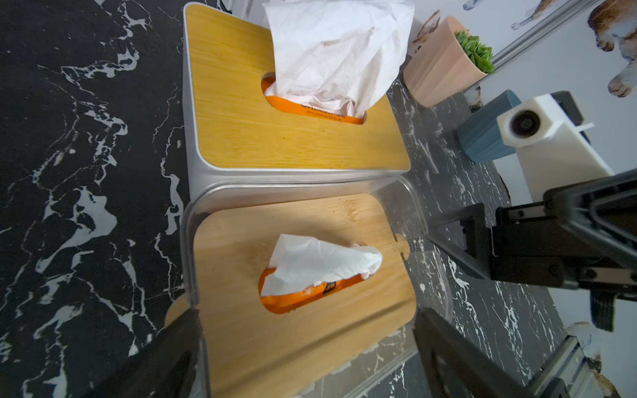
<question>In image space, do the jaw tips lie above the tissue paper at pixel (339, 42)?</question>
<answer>No.</answer>
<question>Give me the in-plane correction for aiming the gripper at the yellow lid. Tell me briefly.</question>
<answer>The move is 40 millimetres left and 53 millimetres up.</answer>
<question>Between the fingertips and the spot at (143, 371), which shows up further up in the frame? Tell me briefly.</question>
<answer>The fingertips are further up in the frame.</answer>
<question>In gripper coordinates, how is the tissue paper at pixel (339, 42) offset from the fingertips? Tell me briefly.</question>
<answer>20 millimetres right, 107 millimetres up and 126 millimetres forward in the hand's frame.</answer>
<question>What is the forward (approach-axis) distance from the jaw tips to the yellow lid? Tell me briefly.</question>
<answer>About 87 millimetres along the axis.</answer>
